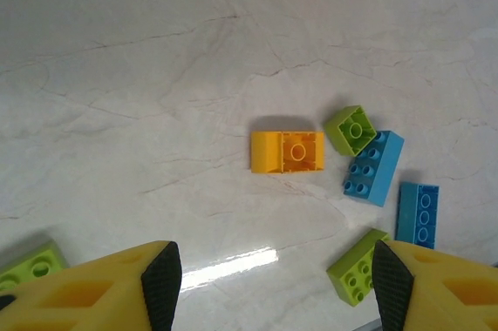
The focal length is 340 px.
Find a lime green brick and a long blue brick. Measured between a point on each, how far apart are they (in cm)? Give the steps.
Lime green brick: pixel (350, 274), depth ≈ 28.5 cm
Long blue brick: pixel (371, 172), depth ≈ 28.6 cm
Offset in the image plane ≈ 8.7 cm
Depth offset = 28.6 - 28.5 = 0.1 cm
Distance = √(offset in the image plane² + depth offset²) = √(8.7² + 0.1²) = 8.7 cm
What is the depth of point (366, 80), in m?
0.32
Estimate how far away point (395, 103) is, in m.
0.34
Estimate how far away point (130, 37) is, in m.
0.23
